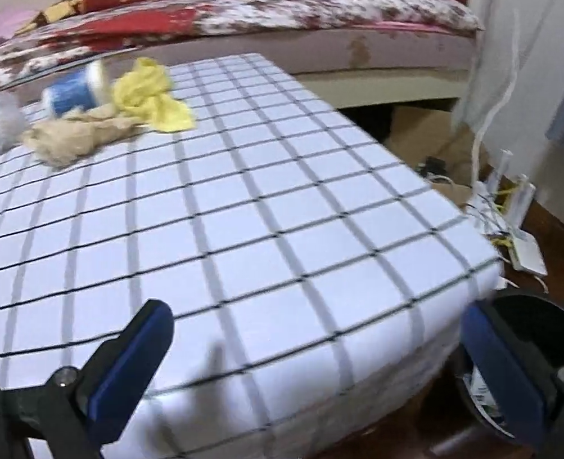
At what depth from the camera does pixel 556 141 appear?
1.825 feet

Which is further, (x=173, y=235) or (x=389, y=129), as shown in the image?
(x=389, y=129)

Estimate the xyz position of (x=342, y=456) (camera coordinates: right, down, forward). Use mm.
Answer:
(86, 364, 459)

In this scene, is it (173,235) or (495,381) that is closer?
(495,381)

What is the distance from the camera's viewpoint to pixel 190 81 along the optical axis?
17.32 inches

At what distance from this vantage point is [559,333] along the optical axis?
0.375m

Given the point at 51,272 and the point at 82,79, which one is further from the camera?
the point at 82,79

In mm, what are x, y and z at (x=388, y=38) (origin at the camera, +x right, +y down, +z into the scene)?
(243, -445, 691)

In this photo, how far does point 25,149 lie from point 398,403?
0.506 meters

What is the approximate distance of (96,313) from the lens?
170 mm

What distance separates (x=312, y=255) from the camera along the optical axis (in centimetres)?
19.8

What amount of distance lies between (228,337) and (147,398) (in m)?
0.050

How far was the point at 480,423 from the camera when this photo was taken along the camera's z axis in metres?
0.279

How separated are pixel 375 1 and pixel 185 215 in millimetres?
739

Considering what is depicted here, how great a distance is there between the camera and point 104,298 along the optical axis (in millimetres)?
178

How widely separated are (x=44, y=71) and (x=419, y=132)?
39.43 inches

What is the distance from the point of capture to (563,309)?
1.198ft
